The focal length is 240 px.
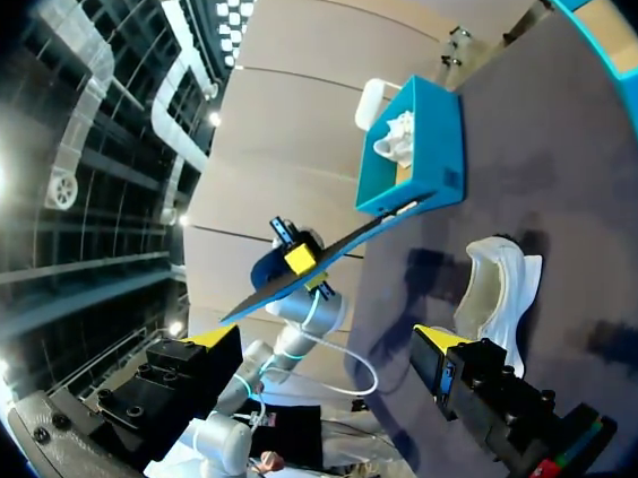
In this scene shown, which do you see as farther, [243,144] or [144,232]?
[144,232]

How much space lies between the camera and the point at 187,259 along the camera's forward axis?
171.0 cm

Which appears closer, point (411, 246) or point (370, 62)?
point (411, 246)

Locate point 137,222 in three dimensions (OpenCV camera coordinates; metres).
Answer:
(-4.454, -0.433, 4.593)

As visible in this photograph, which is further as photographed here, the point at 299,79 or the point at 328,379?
the point at 328,379

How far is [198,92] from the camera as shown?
191.60 inches

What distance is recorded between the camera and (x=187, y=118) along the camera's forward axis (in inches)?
195.96

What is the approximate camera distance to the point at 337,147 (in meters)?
1.907

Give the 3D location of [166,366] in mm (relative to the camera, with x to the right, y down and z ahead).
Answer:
(-55, 45, 63)

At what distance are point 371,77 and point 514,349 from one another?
2.140 m

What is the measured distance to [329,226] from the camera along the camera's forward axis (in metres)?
1.826

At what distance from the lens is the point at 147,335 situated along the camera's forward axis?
5036 mm

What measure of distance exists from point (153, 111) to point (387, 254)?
5.350 m

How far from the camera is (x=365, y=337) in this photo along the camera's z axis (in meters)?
0.821

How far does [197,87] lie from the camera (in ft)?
15.441

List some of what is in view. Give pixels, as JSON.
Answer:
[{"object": "insole", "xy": [334, 249]}, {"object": "shoe", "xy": [497, 294]}]

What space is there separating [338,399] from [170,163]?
6331 mm

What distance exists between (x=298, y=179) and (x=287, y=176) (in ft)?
0.277
